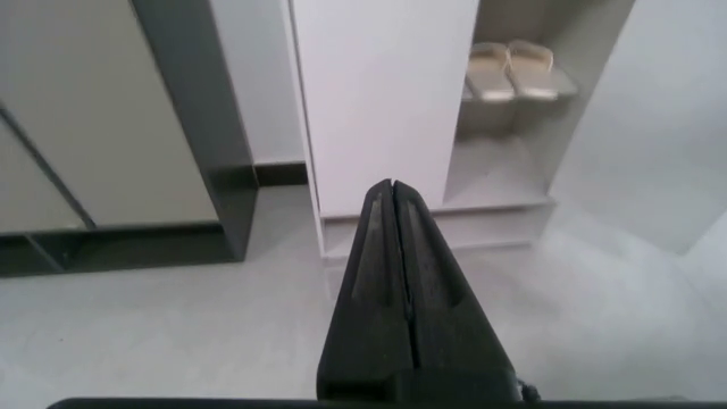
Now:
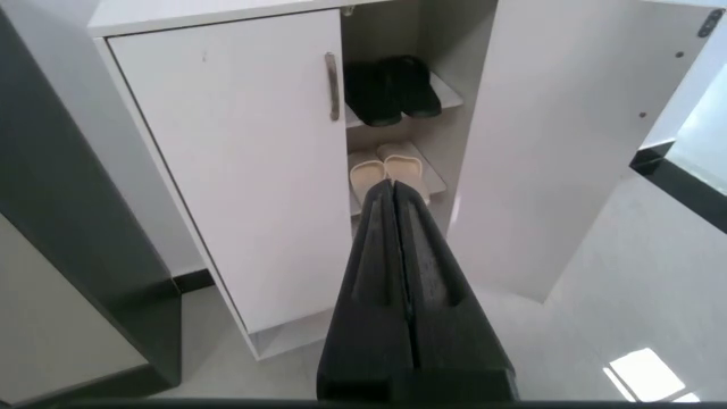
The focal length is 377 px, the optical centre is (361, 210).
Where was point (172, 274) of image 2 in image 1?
[254, 161]
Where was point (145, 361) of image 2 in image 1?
[216, 218]
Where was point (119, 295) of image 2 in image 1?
[206, 133]
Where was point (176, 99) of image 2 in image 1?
out of view
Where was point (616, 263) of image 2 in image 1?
out of view
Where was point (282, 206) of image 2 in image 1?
[396, 32]
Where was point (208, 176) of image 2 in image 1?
out of view
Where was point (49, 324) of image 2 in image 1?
[139, 130]
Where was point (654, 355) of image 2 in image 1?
out of view
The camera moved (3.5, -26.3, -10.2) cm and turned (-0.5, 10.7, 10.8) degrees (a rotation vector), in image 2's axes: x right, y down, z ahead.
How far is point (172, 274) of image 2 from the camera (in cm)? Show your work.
In image 1: (254, 161)
Lens distortion: small
Corrected for the turn = (254, 161) rotated by (0.5, -10.7, -10.8) degrees = (164, 183)
Parallax in y = 183 - 274 = -91 px
Pixels from centre = 183 - 210 = -27 px
Depth = (focal length * move down - pixels from centre * move ahead) / parallax = (377 * (-26.3) - (-27) * (-10.2)) / (-91) = (-9915.1 - 275.4) / (-91) = -10190.5 / (-91) = 112.0 cm
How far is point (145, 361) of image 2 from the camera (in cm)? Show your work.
In image 1: (216, 218)
Lens distortion: small
Corrected for the turn = (216, 218) rotated by (0.5, -10.7, -10.8) degrees = (133, 252)
Parallax in y = 252 - 361 = -109 px
Pixels from centre = 252 - 210 = 42 px
Depth = (focal length * move down - pixels from centre * move ahead) / parallax = (377 * (-26.3) - 42 * (-10.2)) / (-109) = (-9915.1 - (-428.4)) / (-109) = -9486.7 / (-109) = 87.0 cm
